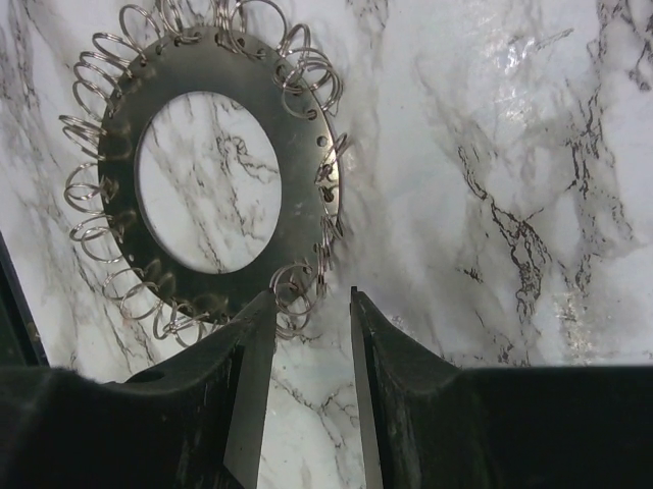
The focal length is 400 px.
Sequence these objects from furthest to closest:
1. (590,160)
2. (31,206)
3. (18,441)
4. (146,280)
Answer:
(31,206) → (146,280) → (590,160) → (18,441)

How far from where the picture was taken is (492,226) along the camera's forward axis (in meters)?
0.148

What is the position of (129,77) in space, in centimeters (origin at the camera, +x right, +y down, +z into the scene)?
(-9.9, -8.4, 19.6)

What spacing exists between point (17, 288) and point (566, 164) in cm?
33.6

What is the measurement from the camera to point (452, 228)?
0.153 m

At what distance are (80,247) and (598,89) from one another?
0.873 ft

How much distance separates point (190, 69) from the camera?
7.18 inches

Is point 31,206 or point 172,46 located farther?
point 31,206

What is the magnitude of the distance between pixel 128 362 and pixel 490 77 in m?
0.244

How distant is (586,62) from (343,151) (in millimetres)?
87

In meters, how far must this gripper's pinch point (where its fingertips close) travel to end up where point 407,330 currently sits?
0.047

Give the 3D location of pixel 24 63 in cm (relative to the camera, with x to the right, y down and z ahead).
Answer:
(-17.3, -10.4, 22.5)

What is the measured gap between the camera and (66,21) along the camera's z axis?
0.207 m

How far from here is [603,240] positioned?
135 mm

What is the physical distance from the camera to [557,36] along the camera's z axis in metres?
0.128

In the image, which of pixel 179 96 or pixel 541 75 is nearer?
pixel 541 75

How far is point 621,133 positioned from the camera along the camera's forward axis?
0.127m

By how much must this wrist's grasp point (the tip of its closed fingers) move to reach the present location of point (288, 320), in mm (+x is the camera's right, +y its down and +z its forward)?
(-13, 15, 42)

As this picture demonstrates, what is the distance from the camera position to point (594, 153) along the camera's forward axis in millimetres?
131

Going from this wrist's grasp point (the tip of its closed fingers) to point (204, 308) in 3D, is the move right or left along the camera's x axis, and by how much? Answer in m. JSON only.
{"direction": "left", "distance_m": 0.058}

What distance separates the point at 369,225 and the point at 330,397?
3.39 inches

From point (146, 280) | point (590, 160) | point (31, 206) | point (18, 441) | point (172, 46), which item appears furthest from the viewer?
point (31, 206)

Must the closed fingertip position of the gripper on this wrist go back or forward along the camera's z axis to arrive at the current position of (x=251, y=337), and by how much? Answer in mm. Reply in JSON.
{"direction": "back", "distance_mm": 49}

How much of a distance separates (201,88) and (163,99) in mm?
23

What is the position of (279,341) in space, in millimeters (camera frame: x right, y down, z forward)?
(-24, 46, 196)

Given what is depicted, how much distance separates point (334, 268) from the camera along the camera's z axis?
0.577ft

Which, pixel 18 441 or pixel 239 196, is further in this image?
pixel 239 196
